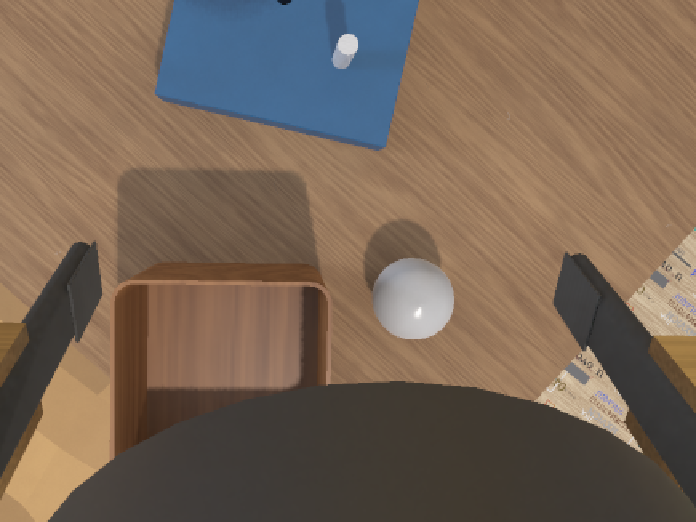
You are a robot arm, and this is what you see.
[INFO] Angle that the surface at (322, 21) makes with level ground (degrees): 0
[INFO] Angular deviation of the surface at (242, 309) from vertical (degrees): 90
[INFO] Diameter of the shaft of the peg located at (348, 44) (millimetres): 9
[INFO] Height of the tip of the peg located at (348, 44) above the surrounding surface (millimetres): 31
